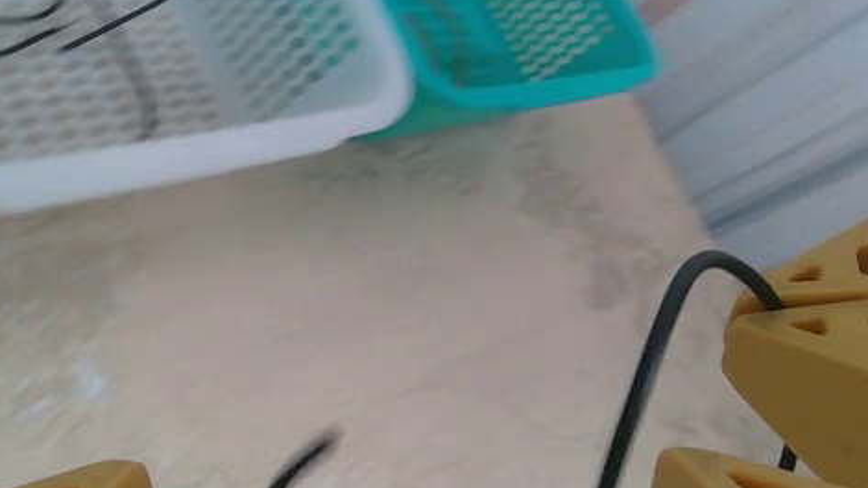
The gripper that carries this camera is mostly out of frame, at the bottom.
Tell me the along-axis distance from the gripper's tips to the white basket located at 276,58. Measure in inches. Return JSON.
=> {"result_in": 12.7}
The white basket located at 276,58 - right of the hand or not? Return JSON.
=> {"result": false}
